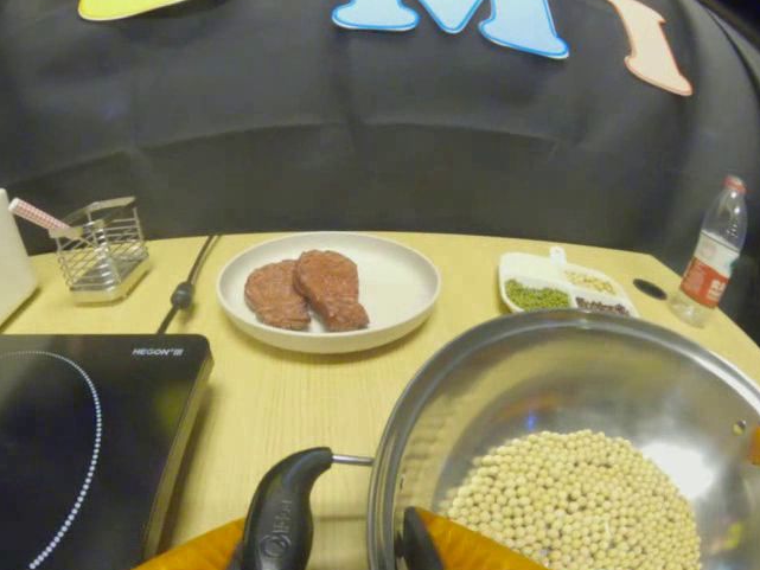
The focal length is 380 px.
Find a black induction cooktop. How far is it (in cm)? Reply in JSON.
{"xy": [25, 460], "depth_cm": 14.0}
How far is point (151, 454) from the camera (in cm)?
16.0
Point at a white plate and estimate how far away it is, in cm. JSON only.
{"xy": [400, 276], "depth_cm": 39.3}
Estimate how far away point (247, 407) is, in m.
0.259
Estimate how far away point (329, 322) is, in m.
0.318
